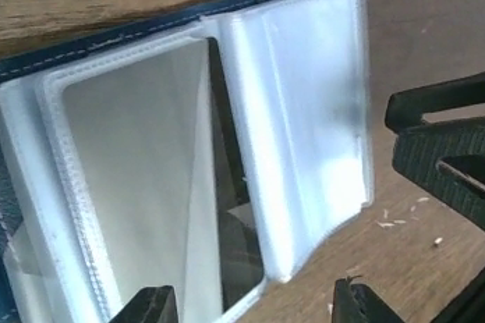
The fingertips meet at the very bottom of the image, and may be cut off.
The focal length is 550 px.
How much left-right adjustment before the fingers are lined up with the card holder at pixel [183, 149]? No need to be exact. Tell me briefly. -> 2 cm to the left, more or less.
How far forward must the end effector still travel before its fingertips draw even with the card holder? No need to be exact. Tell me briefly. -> Around 7 cm forward.
